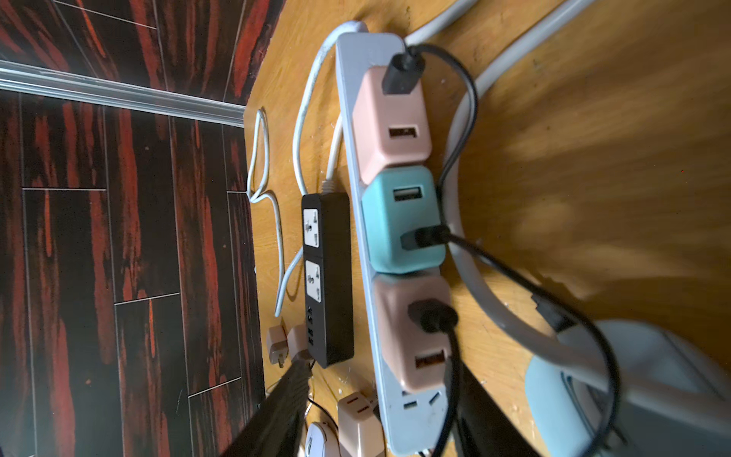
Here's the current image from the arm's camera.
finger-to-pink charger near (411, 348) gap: 1.4 centimetres
